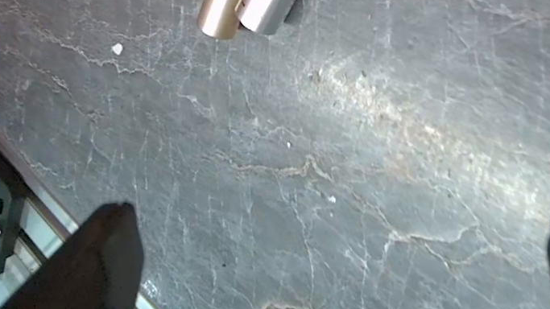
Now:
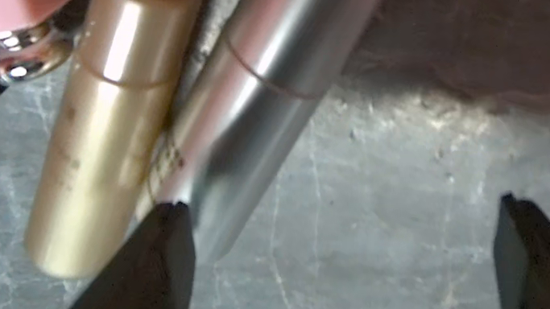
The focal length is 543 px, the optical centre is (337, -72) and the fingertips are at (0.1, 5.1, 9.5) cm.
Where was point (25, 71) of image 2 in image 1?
out of view
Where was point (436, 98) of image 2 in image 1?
out of view
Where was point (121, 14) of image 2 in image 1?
out of view
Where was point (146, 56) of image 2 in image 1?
out of view
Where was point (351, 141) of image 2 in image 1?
[333, 4]
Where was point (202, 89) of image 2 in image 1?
out of view
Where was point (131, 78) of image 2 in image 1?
out of view
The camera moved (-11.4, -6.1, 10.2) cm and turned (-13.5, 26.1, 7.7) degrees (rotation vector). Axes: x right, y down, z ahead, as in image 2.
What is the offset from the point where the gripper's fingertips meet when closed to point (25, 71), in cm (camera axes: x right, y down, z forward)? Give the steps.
In image 1: out of view, so can't triangulate
Depth by eye ≈ 10.6 cm
Right of the camera ≈ -6.1 cm
Down from the camera ≈ 2.6 cm
Offset = (right, down, depth) − fingertips = (-6.1, 2.6, 10.6) − (0.1, 5.1, 9.5) = (-6.2, -2.5, 1.1) cm
Between the fingers? no
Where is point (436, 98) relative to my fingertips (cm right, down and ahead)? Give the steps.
In image 1: out of view, so can't triangulate
Depth by eye ≈ 11.8 cm
Right of the camera ≈ 2.2 cm
Down from the camera ≈ 3.5 cm
Offset = (right, down, depth) − fingertips = (2.2, 3.5, 11.8) − (0.1, 5.1, 9.5) = (2.1, -1.6, 2.3) cm
Between the fingers? no
